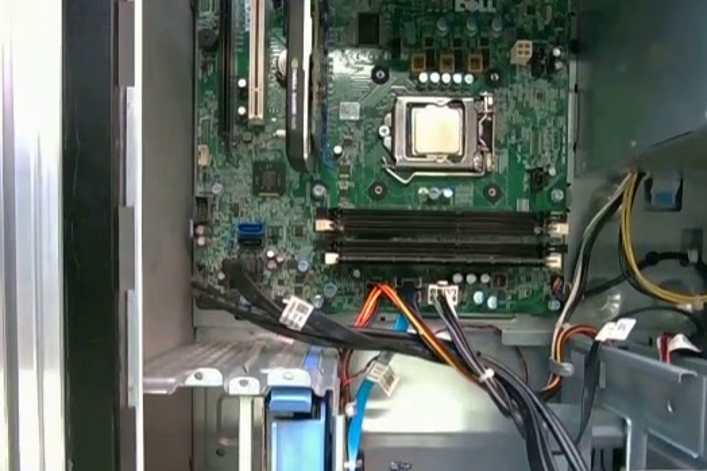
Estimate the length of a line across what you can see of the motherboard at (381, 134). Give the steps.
Actual span ≈ 24.5 cm
Opposite edges: (197, 132), (567, 138)
Apparent span = √((567 - 197)² + (138 - 132)²) = 370 px
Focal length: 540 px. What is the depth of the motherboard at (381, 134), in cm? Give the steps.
Distance = focal length · actual span / apparent span = 540 · 24.5 / 370 = 35.8 cm
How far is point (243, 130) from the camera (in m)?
0.35
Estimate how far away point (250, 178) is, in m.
0.35
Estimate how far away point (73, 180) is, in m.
0.19
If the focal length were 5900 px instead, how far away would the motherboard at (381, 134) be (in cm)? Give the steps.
Distance = focal length · actual span / apparent span = 5900 · 24.5 / 370 = 390.7 cm
